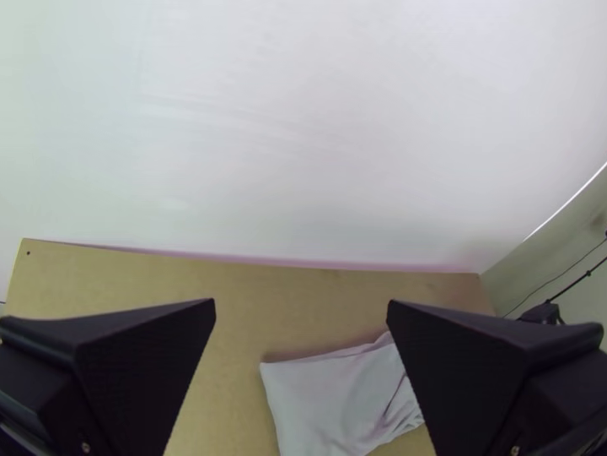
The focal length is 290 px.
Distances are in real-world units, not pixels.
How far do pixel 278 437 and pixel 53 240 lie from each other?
18.55 inches

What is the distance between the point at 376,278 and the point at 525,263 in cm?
148.7

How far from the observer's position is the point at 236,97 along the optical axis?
0.908 feet

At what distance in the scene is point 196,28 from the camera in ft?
0.663

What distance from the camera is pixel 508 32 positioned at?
235 mm

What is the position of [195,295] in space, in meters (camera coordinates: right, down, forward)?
(-0.171, 0.106, 0.431)

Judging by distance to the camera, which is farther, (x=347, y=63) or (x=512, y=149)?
(x=512, y=149)

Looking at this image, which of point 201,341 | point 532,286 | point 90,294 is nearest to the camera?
point 201,341

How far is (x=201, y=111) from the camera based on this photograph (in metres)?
0.277

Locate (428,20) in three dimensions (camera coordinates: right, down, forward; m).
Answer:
(0.133, -0.221, 0.231)

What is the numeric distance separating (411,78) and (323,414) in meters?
0.456

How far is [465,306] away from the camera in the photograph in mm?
731

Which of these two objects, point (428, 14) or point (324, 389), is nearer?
point (428, 14)

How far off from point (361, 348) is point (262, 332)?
0.586ft

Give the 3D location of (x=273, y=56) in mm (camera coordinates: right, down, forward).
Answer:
(-29, -167, 247)

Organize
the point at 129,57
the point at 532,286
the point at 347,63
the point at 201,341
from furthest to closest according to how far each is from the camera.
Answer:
the point at 532,286, the point at 347,63, the point at 129,57, the point at 201,341

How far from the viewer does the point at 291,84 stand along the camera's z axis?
0.278 meters

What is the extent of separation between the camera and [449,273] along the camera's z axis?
0.785 meters

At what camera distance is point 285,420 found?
1.107 ft

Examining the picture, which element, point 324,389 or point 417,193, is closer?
point 324,389

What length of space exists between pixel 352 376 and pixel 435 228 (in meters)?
0.372

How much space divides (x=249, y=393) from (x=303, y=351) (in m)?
0.119

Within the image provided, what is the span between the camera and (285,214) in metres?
0.454
